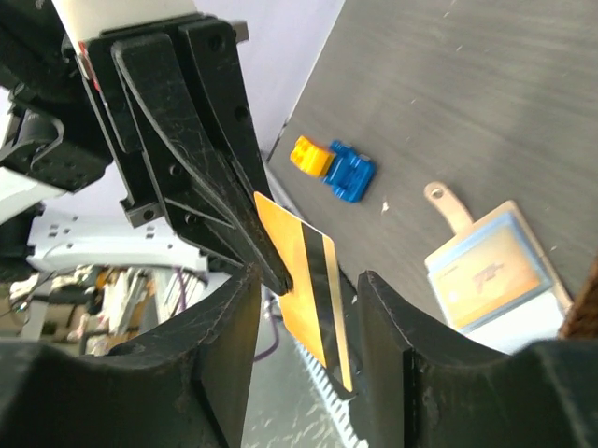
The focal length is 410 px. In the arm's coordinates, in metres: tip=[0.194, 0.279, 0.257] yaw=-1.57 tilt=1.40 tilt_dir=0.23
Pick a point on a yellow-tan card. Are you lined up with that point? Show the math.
Yellow-tan card: pixel (310, 305)
Where the gripper would land if lowered vertically: (325, 274)
Gap right in the image ≈ -0.027 m
Gap up in the image ≈ -0.006 m
Image right, in the arm's axes = (cos(yaw), sin(yaw)) = (cos(-1.57), sin(-1.57)) = (0.001, -1.000)
Image up, in the arm's axes = (-sin(yaw), cos(yaw)) = (1.000, 0.001)
Move = gap right · image right + gap up · image up = -0.027 · (0.001, -1.000) + (-0.006) · (1.000, 0.001) = (-0.006, 0.027) m
Goal = tip + move = (0.194, 0.279) + (-0.006, 0.027) = (0.188, 0.306) m
Distance to move = √((-0.006)² + 0.027²) = 0.028 m
Lined up (within 0.02 m)? 0.028 ≥ 0.02, so no
